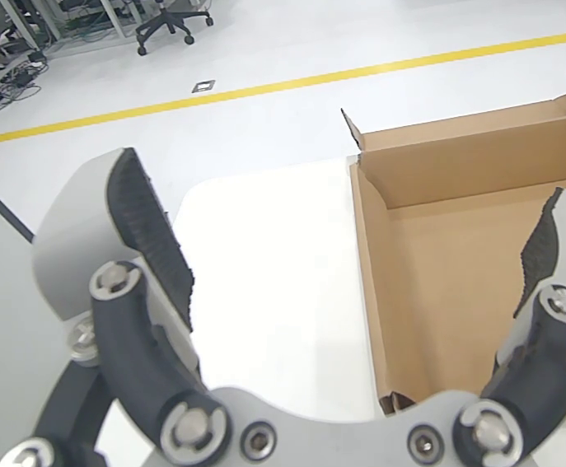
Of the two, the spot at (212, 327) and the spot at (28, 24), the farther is the spot at (28, 24).
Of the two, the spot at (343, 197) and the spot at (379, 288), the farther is the spot at (343, 197).
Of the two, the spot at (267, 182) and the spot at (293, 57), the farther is the spot at (293, 57).
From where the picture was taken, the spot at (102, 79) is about 110 in away.
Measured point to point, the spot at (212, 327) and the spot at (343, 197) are 8 in apart.
